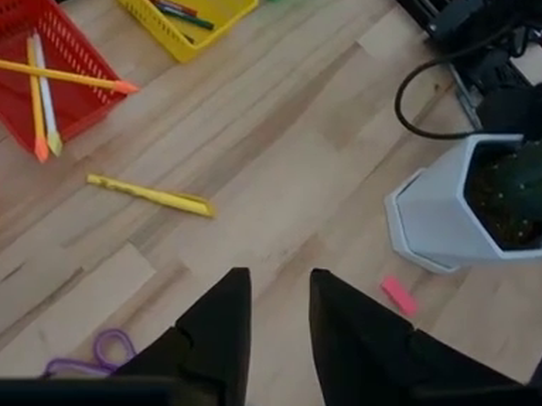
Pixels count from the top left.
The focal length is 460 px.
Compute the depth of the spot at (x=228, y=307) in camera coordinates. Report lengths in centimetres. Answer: 8
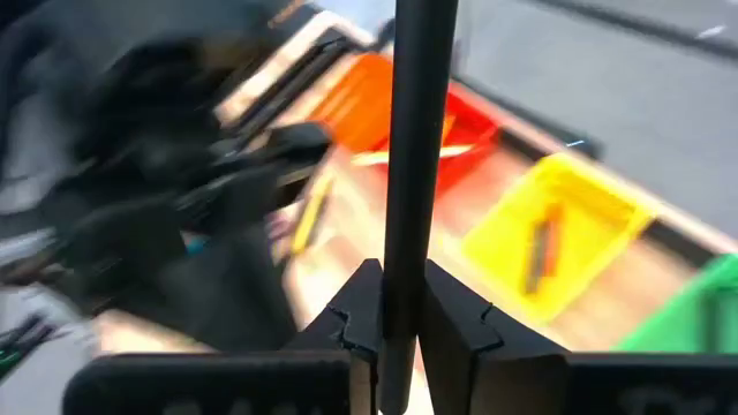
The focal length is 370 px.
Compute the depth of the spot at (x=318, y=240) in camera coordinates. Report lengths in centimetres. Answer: 56
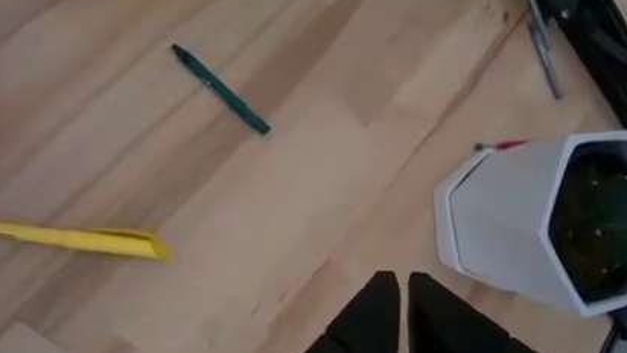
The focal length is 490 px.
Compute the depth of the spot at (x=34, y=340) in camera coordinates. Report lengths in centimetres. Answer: 31
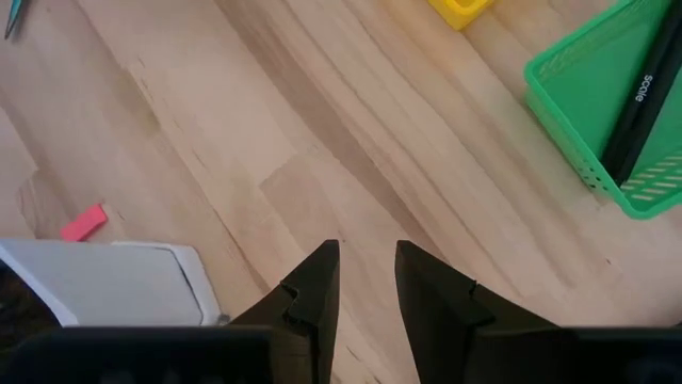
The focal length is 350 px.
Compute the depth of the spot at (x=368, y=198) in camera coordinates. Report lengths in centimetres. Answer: 28
